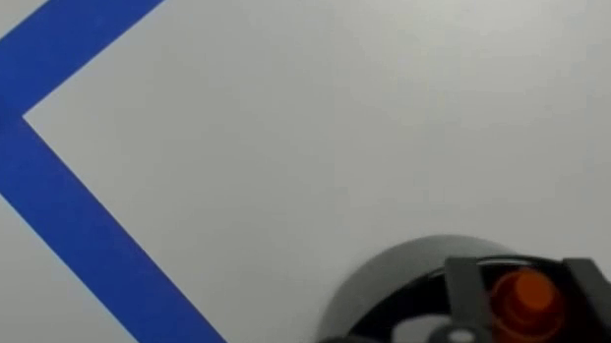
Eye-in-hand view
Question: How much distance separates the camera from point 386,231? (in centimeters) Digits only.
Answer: 26.3

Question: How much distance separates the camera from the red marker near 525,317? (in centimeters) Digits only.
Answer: 14.6

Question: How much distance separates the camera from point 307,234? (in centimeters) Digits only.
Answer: 26.4

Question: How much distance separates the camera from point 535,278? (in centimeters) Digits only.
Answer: 15.1

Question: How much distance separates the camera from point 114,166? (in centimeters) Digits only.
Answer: 26.6

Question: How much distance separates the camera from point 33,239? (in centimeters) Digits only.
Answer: 26.8

